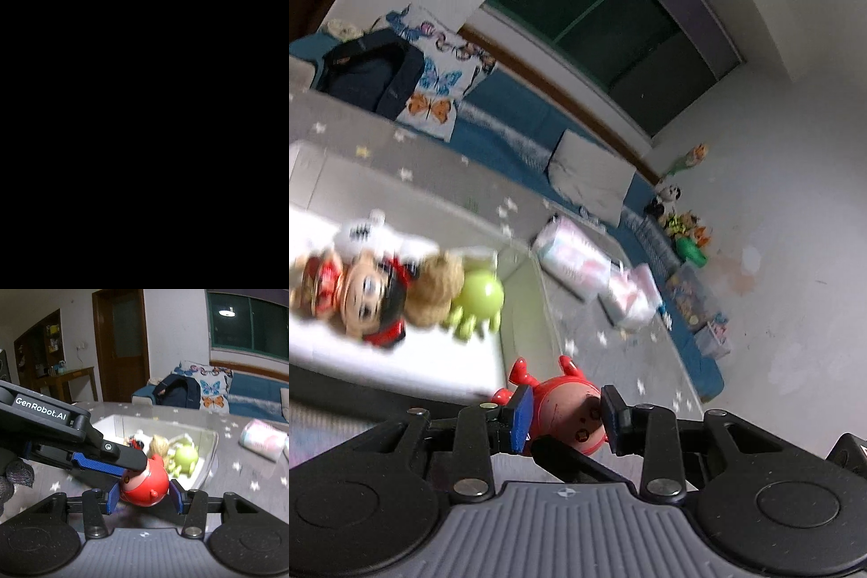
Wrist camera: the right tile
[request] Say which is nearer to the lens: point (423, 217) or the doll located at (361, 293). Reply in plain English.
[reply] The doll located at (361, 293) is nearer.
[request] Could you work out the distance between the white container located at (299, 178) and the tan plush located at (437, 285)? Reply in plain English.
[reply] roughly 183 millimetres
[request] What's the depth to the white plush located at (375, 236)? Reply in plain English.
[reply] About 232 millimetres.
[request] How distant is the green toy located at (482, 295) from the doll located at (361, 293)? Reply in plain English.
[reply] Roughly 120 millimetres in a straight line.
[request] is the camera less than 100 millimetres away from the white container located at (299, 178)
Reply YES or NO.
[reply] NO.
